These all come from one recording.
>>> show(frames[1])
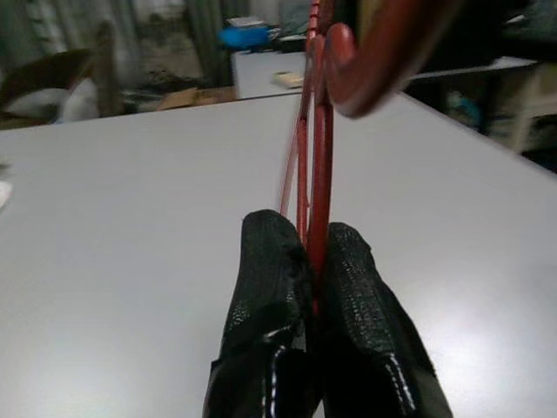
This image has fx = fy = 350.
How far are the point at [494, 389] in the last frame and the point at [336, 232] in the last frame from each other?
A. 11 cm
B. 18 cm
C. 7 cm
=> B
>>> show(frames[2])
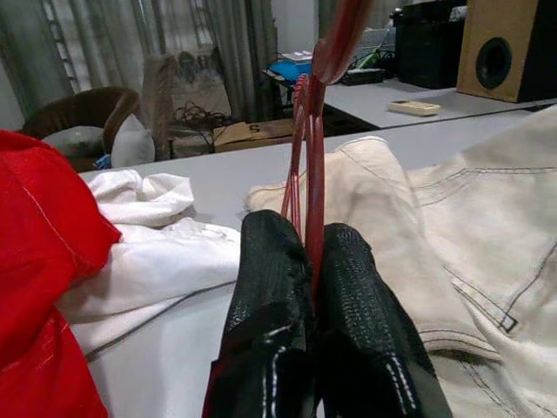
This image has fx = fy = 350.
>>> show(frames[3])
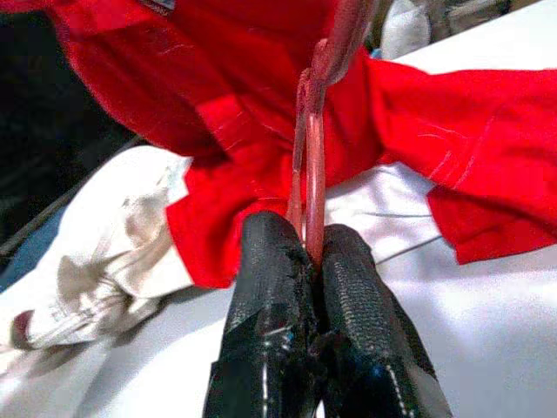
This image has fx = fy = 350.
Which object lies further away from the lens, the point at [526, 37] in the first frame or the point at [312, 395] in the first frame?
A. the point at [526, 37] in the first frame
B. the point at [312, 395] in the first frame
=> A
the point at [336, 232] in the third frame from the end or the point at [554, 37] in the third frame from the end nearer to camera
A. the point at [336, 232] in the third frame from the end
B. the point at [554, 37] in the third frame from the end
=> A
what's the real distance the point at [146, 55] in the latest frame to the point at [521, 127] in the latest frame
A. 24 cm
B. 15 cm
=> A
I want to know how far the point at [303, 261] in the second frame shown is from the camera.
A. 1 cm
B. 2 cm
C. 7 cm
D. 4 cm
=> C
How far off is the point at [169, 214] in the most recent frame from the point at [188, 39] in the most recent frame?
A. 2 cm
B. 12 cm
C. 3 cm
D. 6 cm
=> B
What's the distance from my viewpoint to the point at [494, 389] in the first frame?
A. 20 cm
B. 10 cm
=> A
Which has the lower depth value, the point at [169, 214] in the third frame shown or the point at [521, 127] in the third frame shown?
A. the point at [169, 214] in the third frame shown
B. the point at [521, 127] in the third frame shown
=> B
